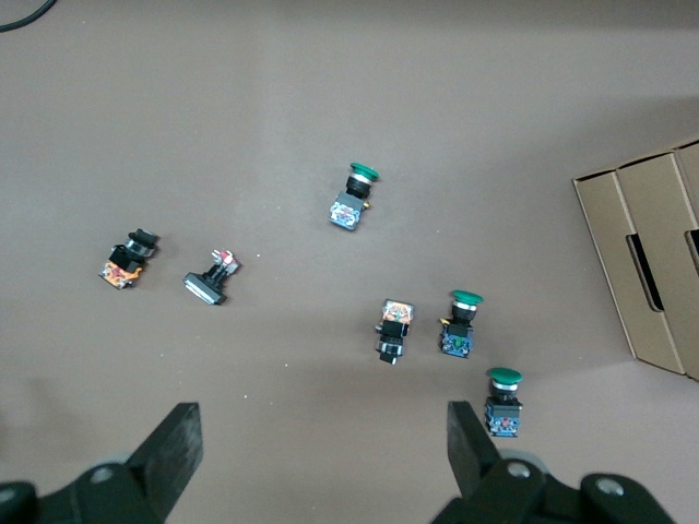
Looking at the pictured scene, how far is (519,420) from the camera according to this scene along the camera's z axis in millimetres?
535

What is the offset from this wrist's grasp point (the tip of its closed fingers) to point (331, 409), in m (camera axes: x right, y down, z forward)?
(-0.016, 0.128, 0.377)

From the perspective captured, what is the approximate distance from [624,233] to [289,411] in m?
0.45

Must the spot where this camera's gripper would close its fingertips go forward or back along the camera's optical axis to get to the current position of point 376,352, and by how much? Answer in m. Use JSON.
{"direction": "forward", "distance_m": 0.374}

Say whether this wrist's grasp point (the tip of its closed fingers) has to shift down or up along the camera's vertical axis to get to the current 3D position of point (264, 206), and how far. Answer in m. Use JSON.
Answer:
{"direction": "up", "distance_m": 0.132}

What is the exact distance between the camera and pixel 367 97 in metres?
0.53

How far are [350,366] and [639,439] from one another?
0.38 meters

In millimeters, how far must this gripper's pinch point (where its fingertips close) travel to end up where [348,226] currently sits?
365

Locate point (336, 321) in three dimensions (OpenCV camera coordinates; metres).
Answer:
(-0.019, 0.074, 0.538)

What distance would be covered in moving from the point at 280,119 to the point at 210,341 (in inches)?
11.70

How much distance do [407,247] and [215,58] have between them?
13.54 inches

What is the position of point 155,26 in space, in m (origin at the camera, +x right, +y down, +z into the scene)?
(-0.253, -0.305, 0.538)

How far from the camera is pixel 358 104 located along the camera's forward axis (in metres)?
0.53

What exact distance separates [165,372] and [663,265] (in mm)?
586

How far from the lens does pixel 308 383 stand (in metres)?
0.54

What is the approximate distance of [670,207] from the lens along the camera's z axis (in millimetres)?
387

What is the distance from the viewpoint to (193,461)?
144 millimetres

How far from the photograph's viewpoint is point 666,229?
1.314ft

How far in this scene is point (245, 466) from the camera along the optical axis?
0.55 m

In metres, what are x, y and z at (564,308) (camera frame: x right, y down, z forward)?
(0.268, 0.057, 0.531)

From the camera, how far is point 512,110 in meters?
0.53

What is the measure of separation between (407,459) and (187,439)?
462 mm
